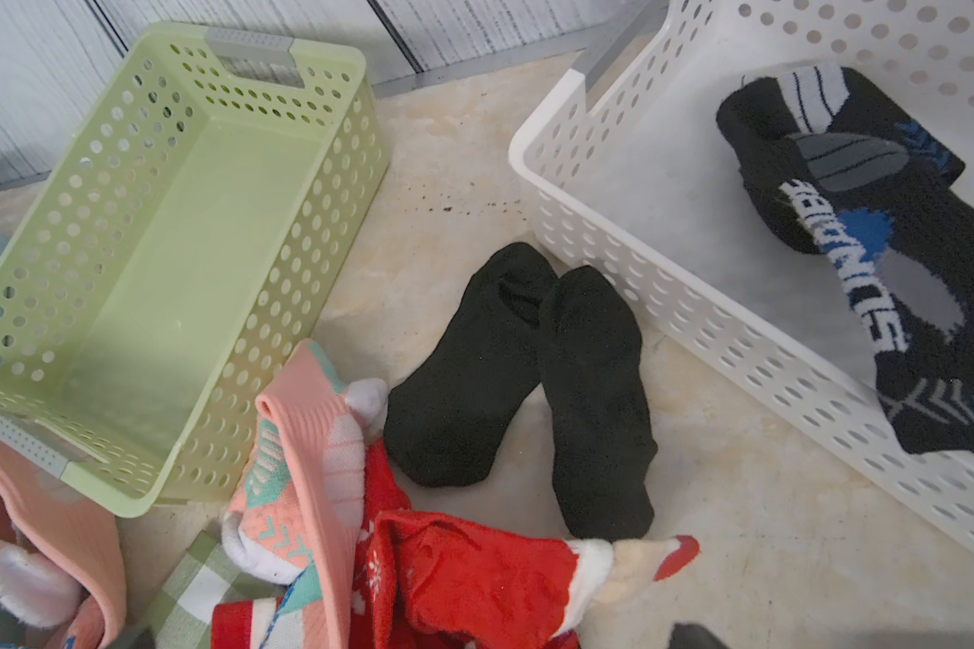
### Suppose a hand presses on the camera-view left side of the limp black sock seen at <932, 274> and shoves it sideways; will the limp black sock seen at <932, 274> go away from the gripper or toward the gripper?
Away from the gripper.

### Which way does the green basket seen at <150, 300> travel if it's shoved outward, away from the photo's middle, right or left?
Left.

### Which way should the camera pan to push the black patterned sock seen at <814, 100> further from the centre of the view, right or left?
Left.

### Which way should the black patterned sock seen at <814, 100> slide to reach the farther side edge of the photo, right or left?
Left.

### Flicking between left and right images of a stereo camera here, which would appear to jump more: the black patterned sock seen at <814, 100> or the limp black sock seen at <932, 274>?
The limp black sock.

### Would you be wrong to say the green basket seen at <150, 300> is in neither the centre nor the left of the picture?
Yes.

